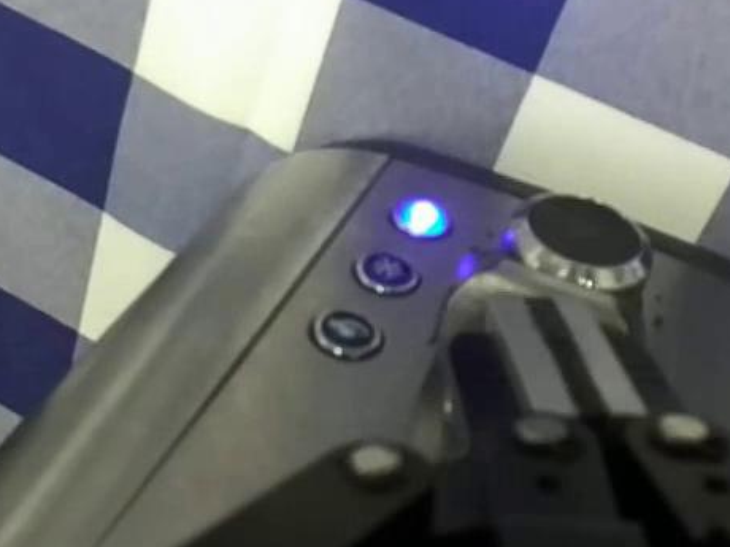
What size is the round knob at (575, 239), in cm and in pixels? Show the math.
Real size ≈ 2.3 cm
Opposite edges: (514, 220), (648, 262)
Size in pixels = sqrt((648 - 514)^2 + (262 - 220)^2) = 140 px
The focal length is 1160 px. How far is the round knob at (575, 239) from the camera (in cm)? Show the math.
Distance = focal length * real size / size in pixels = 1160 * 2.3 / 140 = 19.1 cm
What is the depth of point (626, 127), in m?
0.236
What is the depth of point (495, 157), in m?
0.251
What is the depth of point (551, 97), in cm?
24.0
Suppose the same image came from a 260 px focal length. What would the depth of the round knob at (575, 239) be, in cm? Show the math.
Distance = focal length * real size / size in pixels = 260 * 2.3 / 140 = 4.3 cm
